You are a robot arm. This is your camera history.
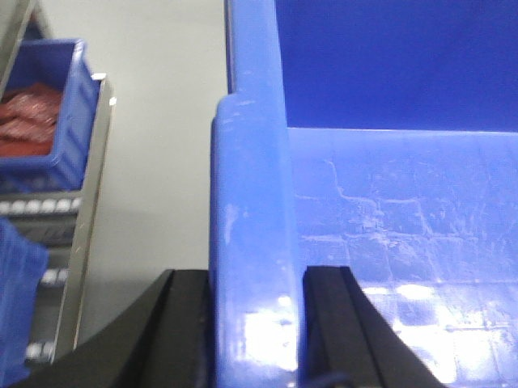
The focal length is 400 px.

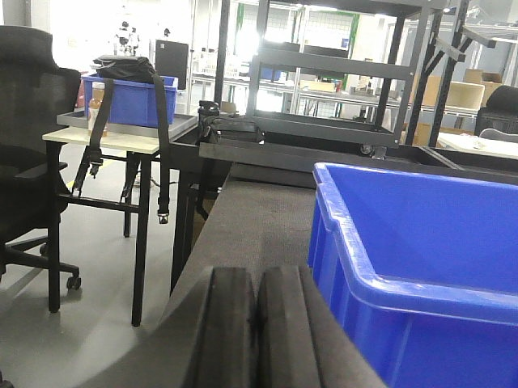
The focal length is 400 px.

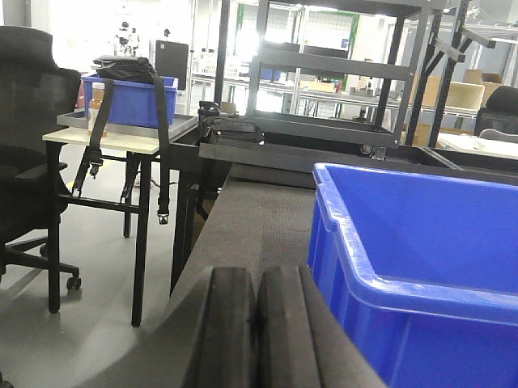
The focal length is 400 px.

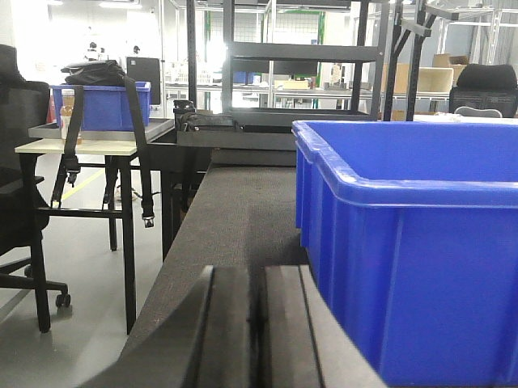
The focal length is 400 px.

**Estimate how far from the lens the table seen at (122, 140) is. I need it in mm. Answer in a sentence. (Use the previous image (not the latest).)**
It's 1496 mm away.

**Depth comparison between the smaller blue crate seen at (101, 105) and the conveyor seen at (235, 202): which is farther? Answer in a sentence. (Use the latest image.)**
I think the smaller blue crate.

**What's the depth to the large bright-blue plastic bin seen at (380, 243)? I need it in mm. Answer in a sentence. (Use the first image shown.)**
It's 296 mm away.

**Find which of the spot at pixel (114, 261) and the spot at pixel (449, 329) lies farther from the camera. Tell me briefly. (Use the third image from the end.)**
the spot at pixel (114, 261)

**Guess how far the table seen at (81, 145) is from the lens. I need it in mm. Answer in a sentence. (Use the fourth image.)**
I'd estimate 1437 mm.

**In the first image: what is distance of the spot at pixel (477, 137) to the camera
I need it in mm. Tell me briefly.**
349 mm.

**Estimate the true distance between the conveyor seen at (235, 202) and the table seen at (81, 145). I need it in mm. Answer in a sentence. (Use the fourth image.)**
The distance is about 882 mm.

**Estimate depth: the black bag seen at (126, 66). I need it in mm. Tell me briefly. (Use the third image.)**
1442 mm from the camera.

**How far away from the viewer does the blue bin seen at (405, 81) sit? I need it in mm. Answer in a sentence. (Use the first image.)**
It's about 277 mm away.

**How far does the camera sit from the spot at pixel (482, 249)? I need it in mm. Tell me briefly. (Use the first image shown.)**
Looks like 304 mm.

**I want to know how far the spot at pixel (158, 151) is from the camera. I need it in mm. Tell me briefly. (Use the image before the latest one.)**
Estimated at 1510 mm.

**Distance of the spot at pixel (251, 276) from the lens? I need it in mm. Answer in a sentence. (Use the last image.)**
That's 494 mm.

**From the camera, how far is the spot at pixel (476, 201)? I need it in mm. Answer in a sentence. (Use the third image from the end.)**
I'd say 568 mm.

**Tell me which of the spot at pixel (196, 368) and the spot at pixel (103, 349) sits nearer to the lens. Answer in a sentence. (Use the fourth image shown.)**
The nearer one is the spot at pixel (196, 368).

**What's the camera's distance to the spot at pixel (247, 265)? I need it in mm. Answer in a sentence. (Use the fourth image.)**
It's about 525 mm away.

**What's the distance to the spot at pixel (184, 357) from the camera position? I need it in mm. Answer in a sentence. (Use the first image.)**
It's 79 mm away.

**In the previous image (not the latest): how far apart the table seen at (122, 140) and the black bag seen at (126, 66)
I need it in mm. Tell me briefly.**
Straight line: 264 mm.

